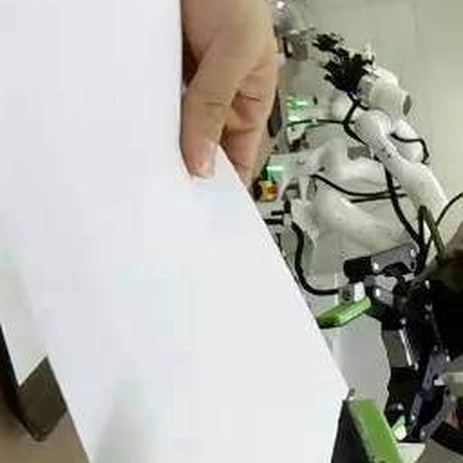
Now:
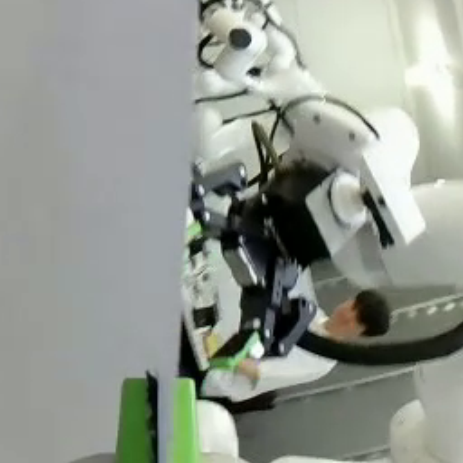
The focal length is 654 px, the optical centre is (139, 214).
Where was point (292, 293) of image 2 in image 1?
[437, 381]
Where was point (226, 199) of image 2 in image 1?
[392, 279]
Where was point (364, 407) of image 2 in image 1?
out of view
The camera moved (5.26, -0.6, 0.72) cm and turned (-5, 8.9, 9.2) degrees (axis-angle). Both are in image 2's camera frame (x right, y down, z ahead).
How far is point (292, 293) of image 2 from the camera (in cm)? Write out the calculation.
In image 1: (437, 381)
Lens distortion: too large to triangulate
Depth by eye ≈ 49.1 cm
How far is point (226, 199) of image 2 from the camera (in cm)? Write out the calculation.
In image 1: (392, 279)
Lens distortion: too large to triangulate
Depth by eye ≈ 48.0 cm
